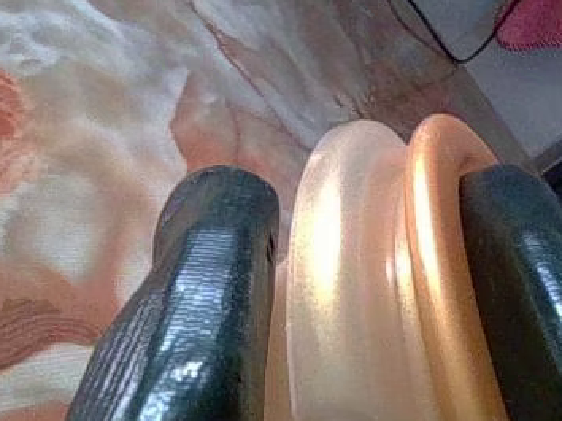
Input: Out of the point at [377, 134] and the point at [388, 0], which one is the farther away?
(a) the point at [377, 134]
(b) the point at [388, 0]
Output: b
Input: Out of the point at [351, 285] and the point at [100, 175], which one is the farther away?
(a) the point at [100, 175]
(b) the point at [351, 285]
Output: a
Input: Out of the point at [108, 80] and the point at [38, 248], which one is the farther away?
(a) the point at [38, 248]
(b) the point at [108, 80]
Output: b
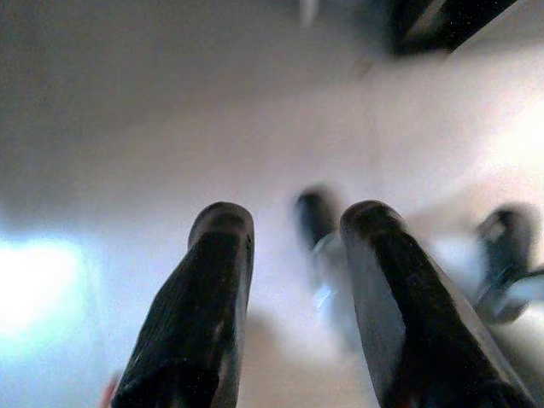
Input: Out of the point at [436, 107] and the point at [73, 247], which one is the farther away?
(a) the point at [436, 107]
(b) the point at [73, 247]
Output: b
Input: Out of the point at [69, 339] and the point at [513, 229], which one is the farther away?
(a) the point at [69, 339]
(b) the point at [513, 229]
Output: a
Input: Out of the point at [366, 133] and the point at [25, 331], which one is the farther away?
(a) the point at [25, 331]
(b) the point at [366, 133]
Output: a
